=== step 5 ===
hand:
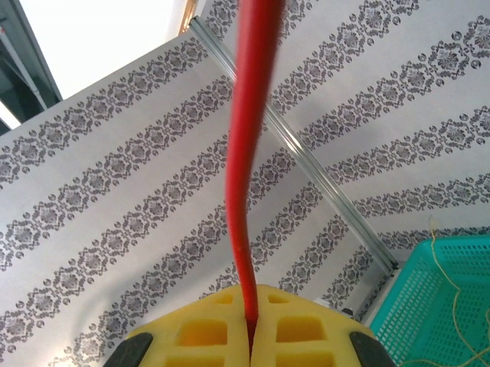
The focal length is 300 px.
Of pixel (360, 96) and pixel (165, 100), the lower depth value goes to pixel (360, 96).
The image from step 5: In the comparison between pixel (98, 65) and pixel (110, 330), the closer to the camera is pixel (110, 330).
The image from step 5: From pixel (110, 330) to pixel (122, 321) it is 2.9 centimeters.
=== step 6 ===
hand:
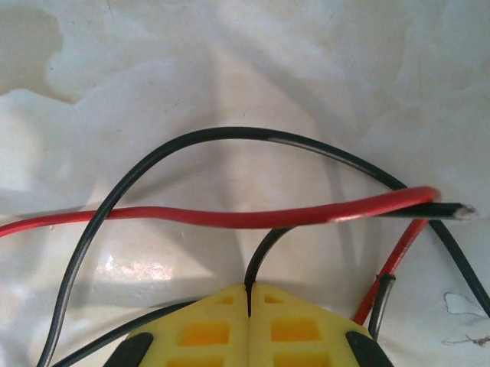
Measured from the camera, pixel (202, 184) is 9.3 centimeters away.
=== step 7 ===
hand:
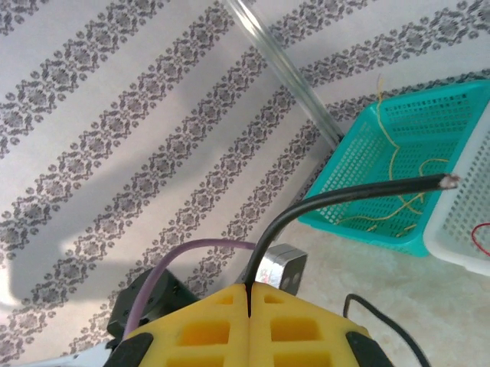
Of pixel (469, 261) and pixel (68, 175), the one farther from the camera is pixel (68, 175).
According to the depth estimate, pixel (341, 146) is 67.9 centimeters from the camera.
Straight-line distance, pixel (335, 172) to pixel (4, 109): 66.4 centimeters.
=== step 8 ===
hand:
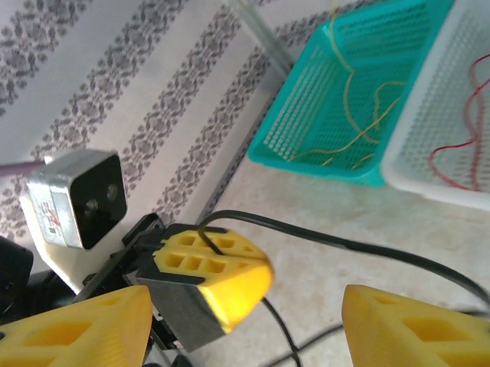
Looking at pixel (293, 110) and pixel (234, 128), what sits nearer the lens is pixel (293, 110).
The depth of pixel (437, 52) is 40.9 centimeters.
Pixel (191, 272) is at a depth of 15.6 centimeters.
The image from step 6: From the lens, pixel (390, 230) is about 9.3 centimeters away.
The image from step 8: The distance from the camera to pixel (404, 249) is 41.2 centimeters.
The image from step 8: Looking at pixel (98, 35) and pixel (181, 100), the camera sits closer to pixel (98, 35).
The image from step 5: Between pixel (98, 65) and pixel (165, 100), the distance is 57.2 centimeters.
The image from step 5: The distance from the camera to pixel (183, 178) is 77.1 centimeters.
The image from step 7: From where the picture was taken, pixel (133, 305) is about 23.8 centimeters away.
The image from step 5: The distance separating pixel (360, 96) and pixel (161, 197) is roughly 51.8 centimeters.
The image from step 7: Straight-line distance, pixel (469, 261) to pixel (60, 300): 72.3 centimeters.
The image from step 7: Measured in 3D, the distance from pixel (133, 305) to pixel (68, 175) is 47.9 centimeters.
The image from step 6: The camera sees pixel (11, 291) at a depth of 10.2 centimeters.
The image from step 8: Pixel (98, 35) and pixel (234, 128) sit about 37.5 centimeters from each other.
